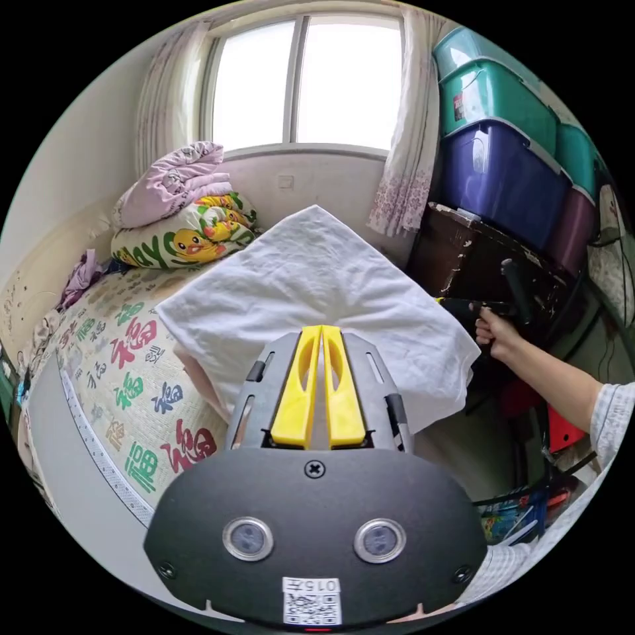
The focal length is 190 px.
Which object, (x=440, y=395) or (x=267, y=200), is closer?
(x=440, y=395)

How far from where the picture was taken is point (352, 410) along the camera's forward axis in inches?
2.73

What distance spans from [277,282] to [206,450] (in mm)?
337

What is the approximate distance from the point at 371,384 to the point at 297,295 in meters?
0.168

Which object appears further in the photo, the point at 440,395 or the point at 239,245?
the point at 239,245

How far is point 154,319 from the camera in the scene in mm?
506

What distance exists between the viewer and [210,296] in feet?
0.726

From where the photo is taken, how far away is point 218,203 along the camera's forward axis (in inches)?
28.67

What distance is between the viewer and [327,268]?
24.2 cm

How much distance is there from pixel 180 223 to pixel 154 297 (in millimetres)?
333

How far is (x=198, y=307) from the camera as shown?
0.214 metres

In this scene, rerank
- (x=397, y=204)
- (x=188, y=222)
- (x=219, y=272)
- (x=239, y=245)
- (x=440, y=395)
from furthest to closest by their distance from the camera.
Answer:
(x=239, y=245) > (x=397, y=204) > (x=188, y=222) > (x=219, y=272) > (x=440, y=395)

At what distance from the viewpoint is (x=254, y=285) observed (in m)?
0.231

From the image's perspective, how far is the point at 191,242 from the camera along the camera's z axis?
0.658 meters

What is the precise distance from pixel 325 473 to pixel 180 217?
944 mm

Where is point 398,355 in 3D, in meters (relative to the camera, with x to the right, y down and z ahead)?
(0.086, 0.034, 0.188)

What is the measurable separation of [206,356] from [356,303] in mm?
195

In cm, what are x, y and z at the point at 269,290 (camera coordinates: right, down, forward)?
(-6.3, -4.2, 22.9)

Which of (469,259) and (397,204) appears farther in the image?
(397,204)

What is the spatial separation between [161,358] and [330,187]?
44.31 inches

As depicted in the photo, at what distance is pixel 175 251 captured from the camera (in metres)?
0.657

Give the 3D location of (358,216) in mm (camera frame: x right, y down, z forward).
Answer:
(226, -619, 958)

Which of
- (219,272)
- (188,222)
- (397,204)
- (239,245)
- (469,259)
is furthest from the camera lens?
(239,245)
